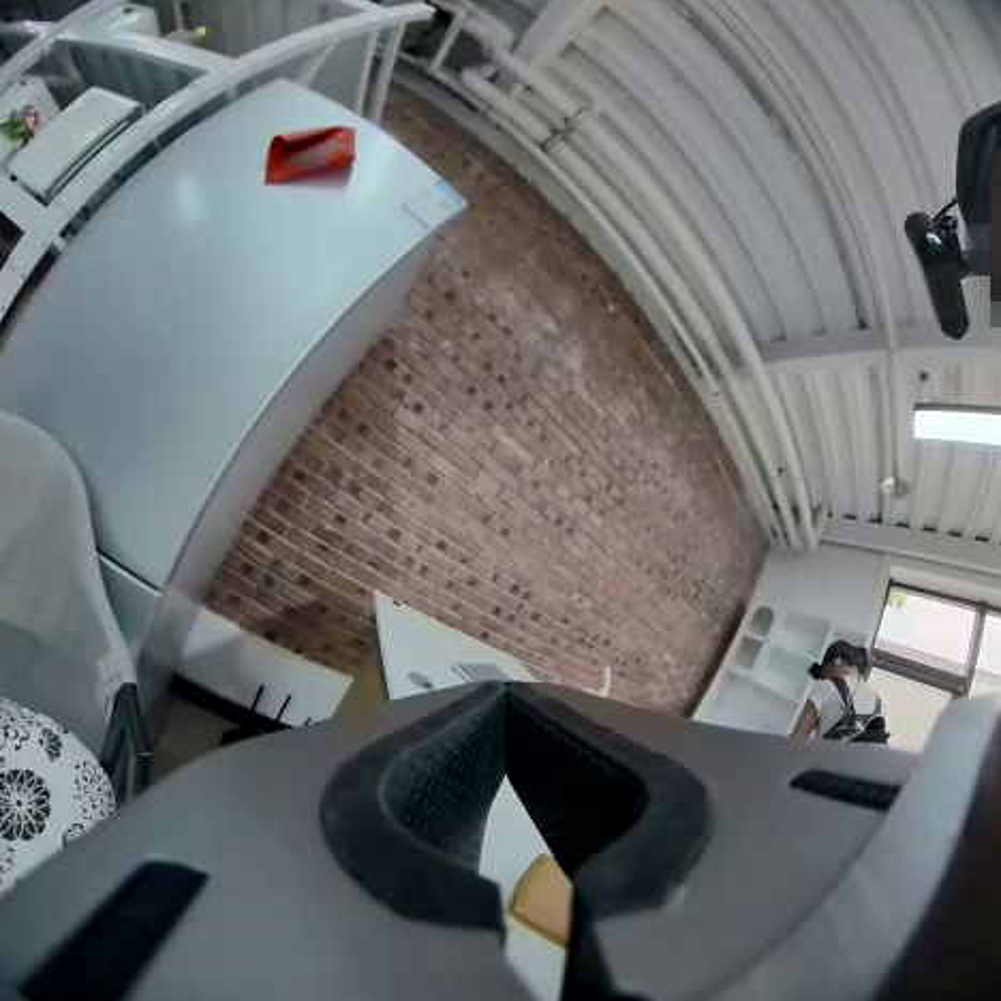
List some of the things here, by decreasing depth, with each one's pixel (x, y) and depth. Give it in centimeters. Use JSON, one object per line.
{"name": "white shelf", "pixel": [762, 621], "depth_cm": 226.5}
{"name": "white shelf", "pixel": [749, 651], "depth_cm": 221.7}
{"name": "white shelf", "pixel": [783, 668], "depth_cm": 198.8}

